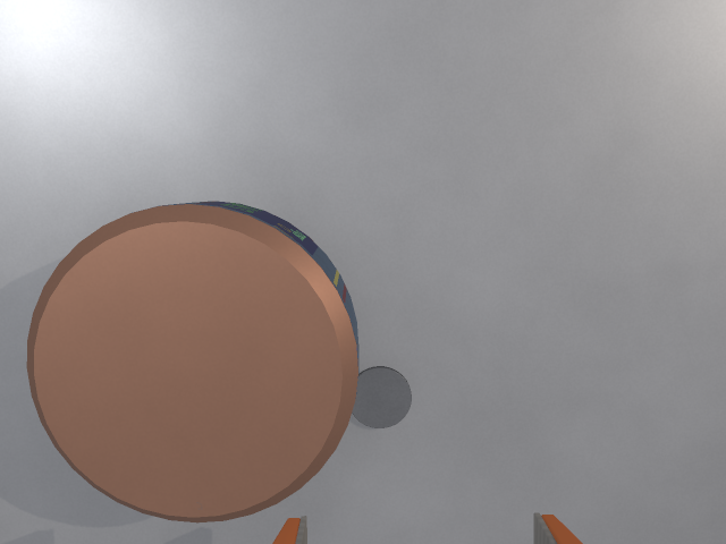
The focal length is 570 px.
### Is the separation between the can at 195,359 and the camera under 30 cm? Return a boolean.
True

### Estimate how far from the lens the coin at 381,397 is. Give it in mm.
Approximately 179 mm.

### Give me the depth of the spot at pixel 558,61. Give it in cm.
Depth: 16.6 cm.

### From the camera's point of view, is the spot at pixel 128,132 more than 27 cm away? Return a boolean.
False

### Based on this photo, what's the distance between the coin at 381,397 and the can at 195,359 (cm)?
Approximately 6.2 cm.

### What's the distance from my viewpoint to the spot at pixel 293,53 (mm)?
I'd say 165 mm.

